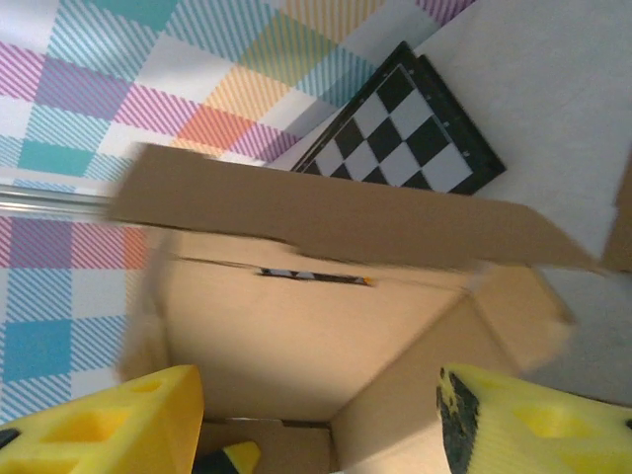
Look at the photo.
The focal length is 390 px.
What depth would a depth sensor at the camera report for the spot at pixel column 593, row 231?

32.0 centimetres.

What's the distance to the spot at pixel column 407, row 436 from the camera position?

25.8 centimetres.

Roughly how far is the spot at pixel column 96, row 271 from the spot at pixel column 531, row 271 in the actual scene?

72.4 centimetres.

Measured from the camera, is the spot at pixel column 391, row 343 farther than the checkerboard at column 415, row 128?

No.

Estimate how far from the lens the spot at pixel column 224, row 425 is.

36.4 centimetres.

Would the spot at pixel column 251, row 119 be more than 100 centimetres from the camera in this shot?

No.

